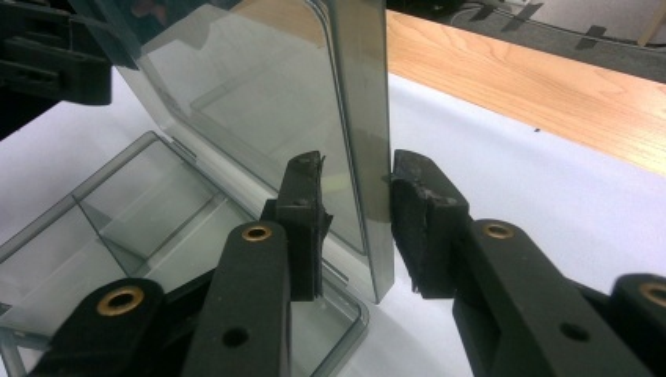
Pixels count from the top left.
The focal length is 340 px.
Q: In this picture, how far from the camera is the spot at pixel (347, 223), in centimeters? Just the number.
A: 13.1
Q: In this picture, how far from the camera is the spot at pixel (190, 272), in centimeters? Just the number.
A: 20.9
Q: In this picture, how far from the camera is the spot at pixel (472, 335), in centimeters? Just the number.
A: 7.4
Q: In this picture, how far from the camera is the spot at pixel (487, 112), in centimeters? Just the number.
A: 23.8
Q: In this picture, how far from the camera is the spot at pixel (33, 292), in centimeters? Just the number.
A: 18.3
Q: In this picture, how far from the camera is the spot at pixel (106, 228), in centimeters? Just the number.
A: 19.5
